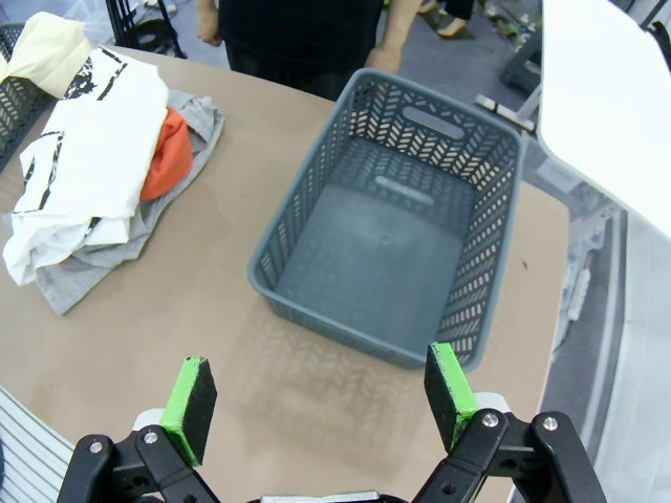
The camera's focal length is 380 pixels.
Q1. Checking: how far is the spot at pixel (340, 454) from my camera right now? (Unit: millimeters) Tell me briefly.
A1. That's 388 millimetres.

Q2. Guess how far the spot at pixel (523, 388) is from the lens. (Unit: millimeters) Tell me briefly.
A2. Its depth is about 431 millimetres.

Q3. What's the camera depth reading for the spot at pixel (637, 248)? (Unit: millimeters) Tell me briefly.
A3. The spot at pixel (637, 248) sits about 1489 millimetres away.

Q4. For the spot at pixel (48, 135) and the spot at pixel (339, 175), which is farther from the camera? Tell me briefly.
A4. The spot at pixel (339, 175) lies farther out.

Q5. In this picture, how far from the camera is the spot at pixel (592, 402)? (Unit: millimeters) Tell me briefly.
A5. Roughly 1320 millimetres.

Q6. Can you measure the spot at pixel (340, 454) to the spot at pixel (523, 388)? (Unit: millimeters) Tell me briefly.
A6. Best guess: 246 millimetres.

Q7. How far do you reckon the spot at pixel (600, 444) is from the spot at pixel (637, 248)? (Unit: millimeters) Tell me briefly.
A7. The distance is about 976 millimetres.

